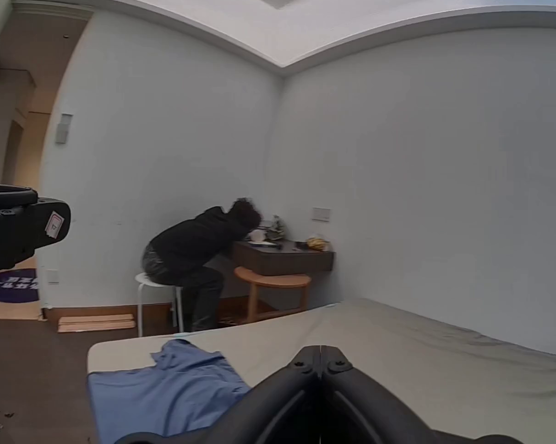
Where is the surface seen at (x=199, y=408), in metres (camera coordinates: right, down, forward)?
(-0.199, 0.419, 0.486)

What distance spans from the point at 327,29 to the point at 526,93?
1.680 m

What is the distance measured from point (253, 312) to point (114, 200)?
4.281ft

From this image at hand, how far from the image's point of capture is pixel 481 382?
57.4 cm

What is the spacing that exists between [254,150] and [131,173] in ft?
3.639

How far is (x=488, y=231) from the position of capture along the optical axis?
3.270 ft

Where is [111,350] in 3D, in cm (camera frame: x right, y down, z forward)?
(-55.2, 38.8, 66.7)

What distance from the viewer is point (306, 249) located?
5.645 ft

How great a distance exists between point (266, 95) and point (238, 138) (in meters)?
0.545

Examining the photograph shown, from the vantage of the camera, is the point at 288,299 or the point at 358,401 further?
the point at 288,299

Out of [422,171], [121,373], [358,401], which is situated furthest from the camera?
[422,171]

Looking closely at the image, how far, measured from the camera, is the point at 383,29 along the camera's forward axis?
1408 millimetres

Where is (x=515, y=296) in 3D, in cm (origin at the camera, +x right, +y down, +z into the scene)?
(112.3, 35.1, 84.6)

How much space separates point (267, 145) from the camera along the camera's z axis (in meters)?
2.452

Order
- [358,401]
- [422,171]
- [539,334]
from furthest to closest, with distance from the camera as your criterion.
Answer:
[422,171] > [539,334] > [358,401]

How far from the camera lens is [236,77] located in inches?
85.41

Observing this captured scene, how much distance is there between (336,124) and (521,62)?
136.7 centimetres

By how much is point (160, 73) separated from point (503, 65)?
2.367 metres

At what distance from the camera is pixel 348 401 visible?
0.066 metres

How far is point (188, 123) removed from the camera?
6.486ft

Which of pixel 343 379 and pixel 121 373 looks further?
pixel 121 373

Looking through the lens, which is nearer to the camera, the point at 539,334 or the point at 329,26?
the point at 539,334

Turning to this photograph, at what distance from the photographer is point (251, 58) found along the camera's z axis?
2169mm
